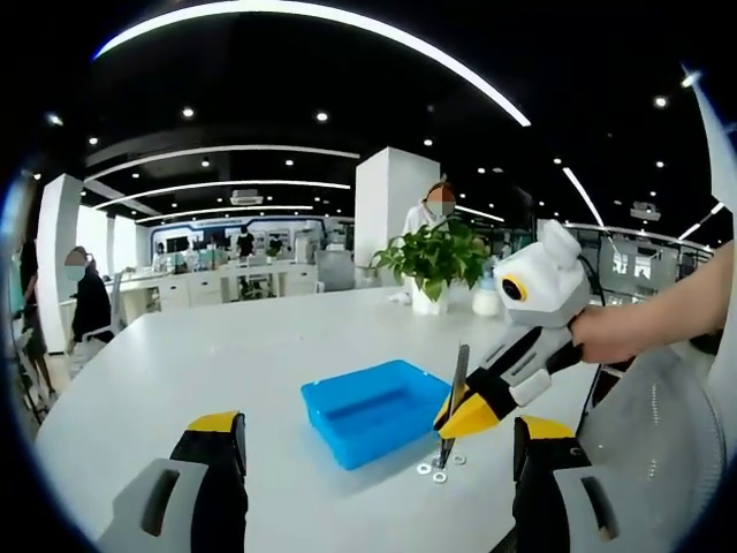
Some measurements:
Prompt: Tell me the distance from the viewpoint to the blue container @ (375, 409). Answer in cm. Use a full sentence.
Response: From the lens, the blue container @ (375, 409) is about 33 cm away.

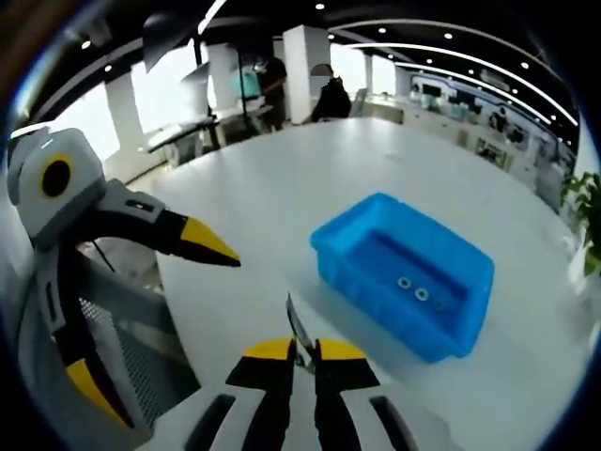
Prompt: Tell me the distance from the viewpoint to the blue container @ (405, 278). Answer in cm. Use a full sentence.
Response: From the lens, the blue container @ (405, 278) is about 20 cm away.

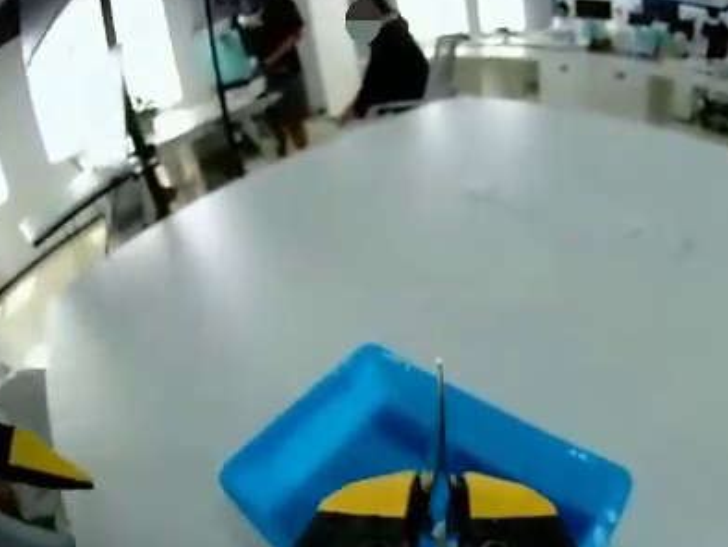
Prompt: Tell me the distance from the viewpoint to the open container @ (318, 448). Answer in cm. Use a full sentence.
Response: From the lens, the open container @ (318, 448) is about 22 cm away.

